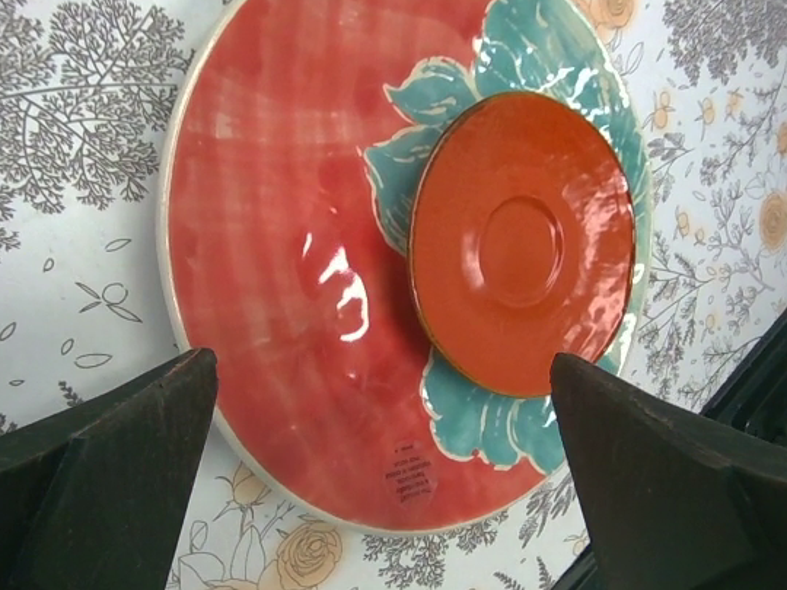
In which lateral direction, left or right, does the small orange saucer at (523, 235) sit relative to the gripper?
The small orange saucer at (523, 235)? right.
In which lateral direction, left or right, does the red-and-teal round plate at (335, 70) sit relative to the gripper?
The red-and-teal round plate at (335, 70)? left.
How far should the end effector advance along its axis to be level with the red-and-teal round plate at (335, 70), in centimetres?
9.7cm from the fingertips.
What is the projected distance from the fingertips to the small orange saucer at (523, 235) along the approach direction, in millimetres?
Approximately 83mm.
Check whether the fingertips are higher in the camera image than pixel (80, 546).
Yes.
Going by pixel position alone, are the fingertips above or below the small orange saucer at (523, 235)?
The fingertips appear below the small orange saucer at (523, 235) in the picture.
